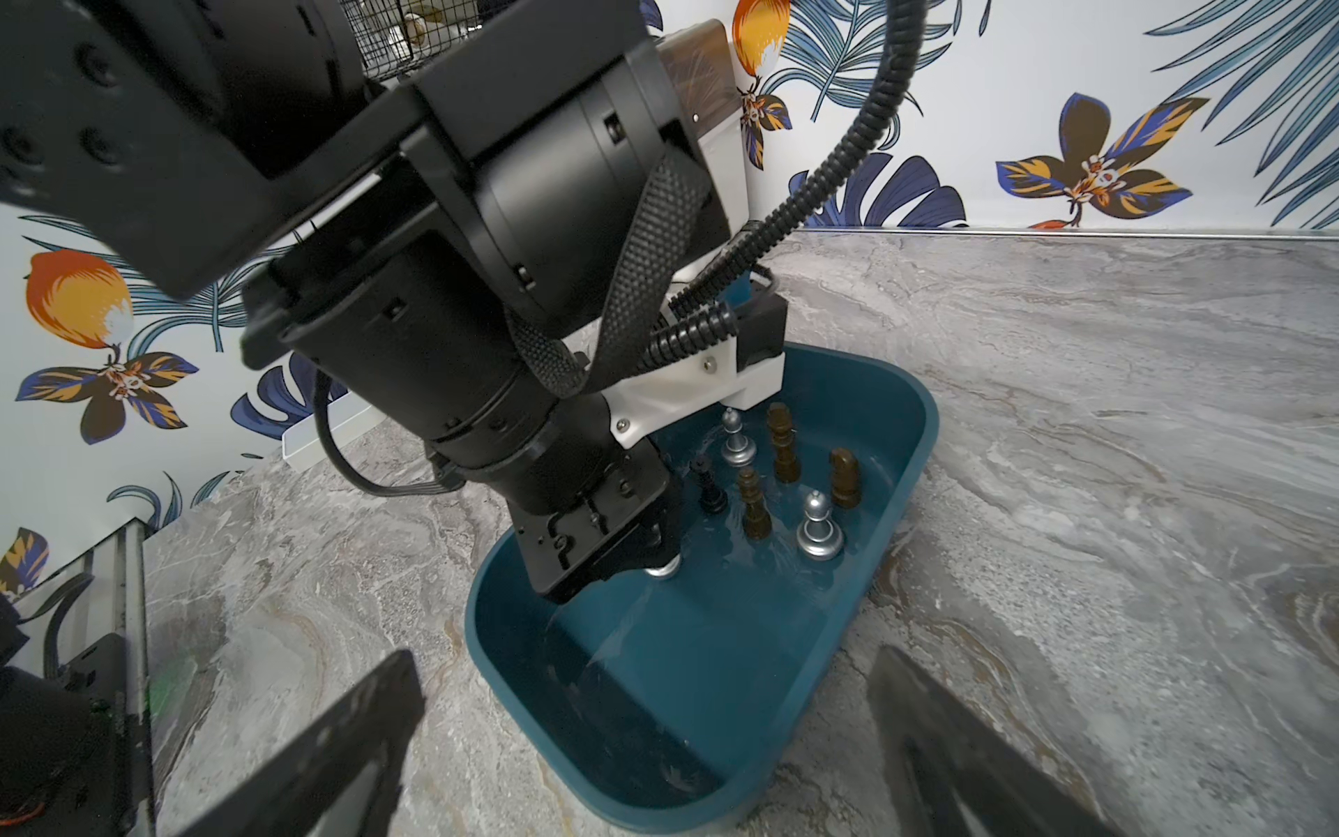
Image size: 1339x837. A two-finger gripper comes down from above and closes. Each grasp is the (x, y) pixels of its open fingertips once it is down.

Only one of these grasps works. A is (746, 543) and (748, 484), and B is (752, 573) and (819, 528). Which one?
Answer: A

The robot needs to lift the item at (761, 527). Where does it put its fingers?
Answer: [[723, 531], [785, 492]]

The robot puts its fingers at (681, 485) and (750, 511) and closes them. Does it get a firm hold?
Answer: No

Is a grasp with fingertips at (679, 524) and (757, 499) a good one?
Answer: No

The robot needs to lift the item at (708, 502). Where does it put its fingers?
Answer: [[688, 490], [738, 505]]

